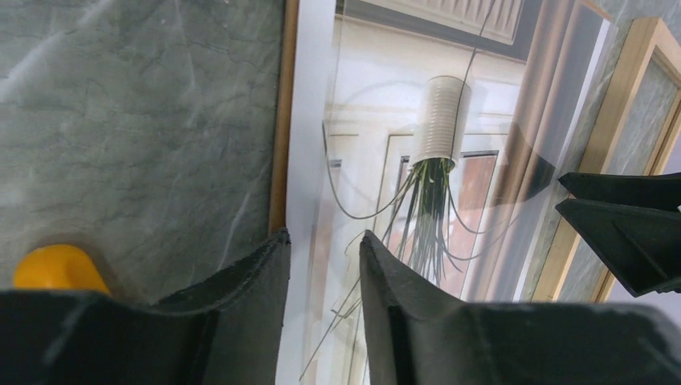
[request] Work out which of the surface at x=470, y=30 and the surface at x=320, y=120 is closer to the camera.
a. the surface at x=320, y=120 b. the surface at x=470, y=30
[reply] a
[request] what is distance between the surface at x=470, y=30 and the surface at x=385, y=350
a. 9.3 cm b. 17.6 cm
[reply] b
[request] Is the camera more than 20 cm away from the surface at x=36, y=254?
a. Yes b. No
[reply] b
